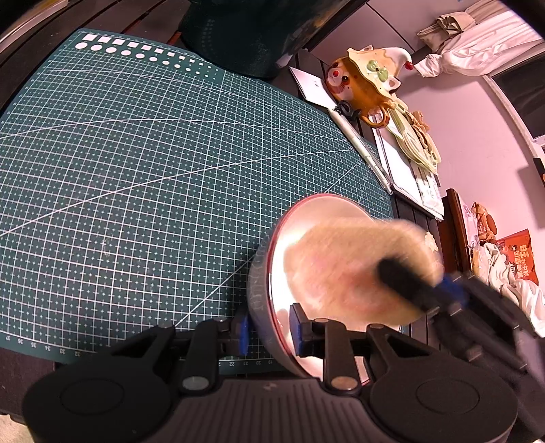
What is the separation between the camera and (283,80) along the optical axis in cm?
28.4

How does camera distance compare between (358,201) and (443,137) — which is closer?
(358,201)

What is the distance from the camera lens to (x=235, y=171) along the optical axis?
0.665ft

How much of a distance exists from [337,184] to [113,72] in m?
0.27

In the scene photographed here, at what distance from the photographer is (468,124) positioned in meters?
0.94

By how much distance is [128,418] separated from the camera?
0.04 m

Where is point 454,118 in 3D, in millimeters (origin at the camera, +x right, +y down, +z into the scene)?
(1017, -686, 1012)

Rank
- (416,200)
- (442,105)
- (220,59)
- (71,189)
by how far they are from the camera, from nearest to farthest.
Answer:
(71,189)
(220,59)
(416,200)
(442,105)

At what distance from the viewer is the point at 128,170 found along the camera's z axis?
0.15 metres

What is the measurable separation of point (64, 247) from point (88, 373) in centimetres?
10.4

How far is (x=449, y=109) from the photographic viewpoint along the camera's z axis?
103.2 centimetres

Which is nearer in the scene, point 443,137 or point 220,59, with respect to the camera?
point 220,59

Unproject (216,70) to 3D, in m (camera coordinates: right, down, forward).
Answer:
(-0.061, -0.184, 0.222)

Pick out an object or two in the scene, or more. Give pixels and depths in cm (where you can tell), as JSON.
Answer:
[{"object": "green cutting mat", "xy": [136, 170], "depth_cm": 15.5}, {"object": "shallow metal bowl", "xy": [293, 225]}, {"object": "pale round sponge", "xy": [344, 269]}]

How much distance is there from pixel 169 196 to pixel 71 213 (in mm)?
72

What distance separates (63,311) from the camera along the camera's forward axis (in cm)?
10.5

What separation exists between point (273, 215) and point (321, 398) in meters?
0.17

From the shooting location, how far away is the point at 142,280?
14.1 cm
